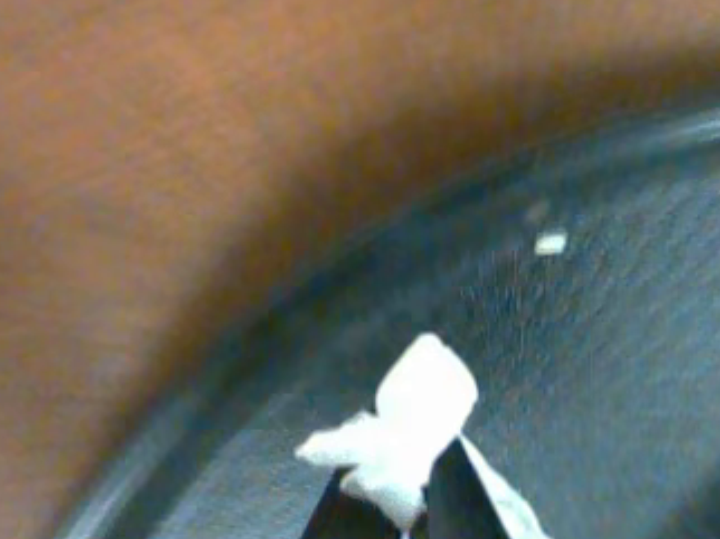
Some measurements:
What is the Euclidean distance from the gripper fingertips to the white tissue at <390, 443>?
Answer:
1.5 centimeters
